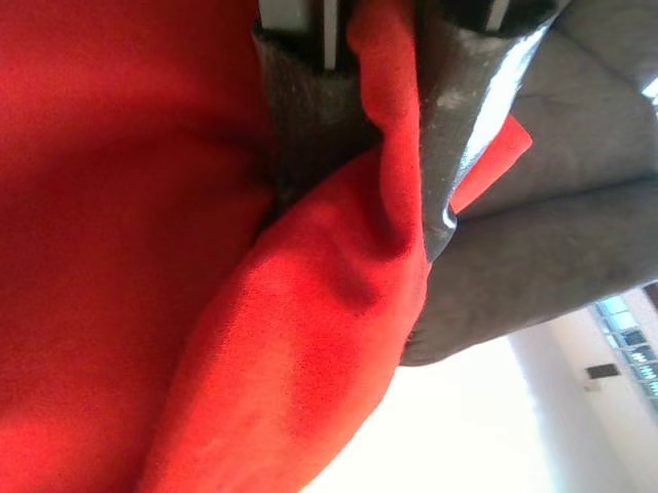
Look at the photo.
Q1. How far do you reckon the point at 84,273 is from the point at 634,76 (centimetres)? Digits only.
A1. 106.3

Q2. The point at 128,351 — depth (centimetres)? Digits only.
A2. 6.5

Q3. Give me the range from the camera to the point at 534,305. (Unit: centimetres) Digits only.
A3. 69.6

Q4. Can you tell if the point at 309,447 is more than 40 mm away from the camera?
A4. Yes

